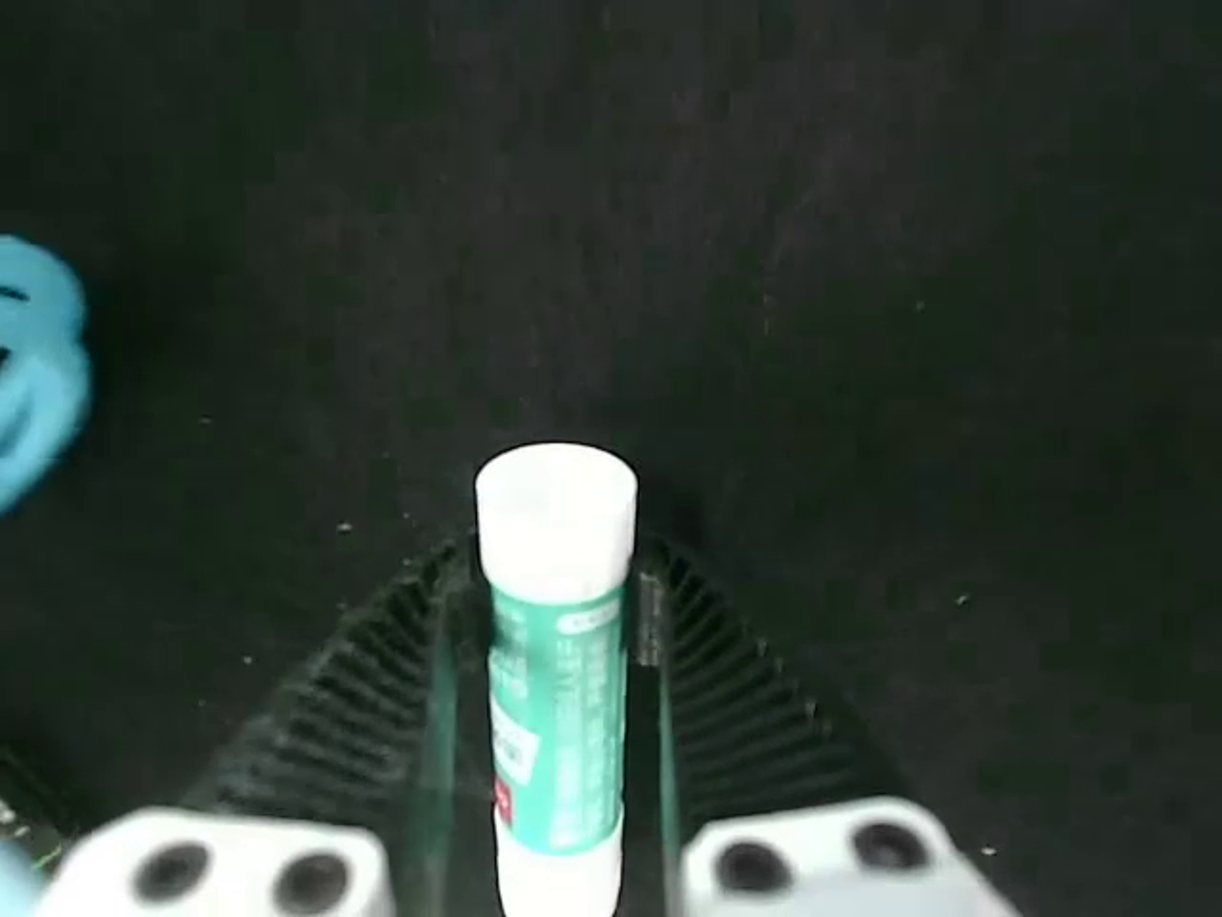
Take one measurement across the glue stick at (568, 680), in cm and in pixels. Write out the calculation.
Actual span ≈ 2.0 cm
Edge pixels: (489, 680), (625, 680)
Apparent span = 625 − 489 = 136 px
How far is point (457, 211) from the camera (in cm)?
12.0
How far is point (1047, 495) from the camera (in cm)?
12.9
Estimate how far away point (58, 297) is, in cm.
12.0
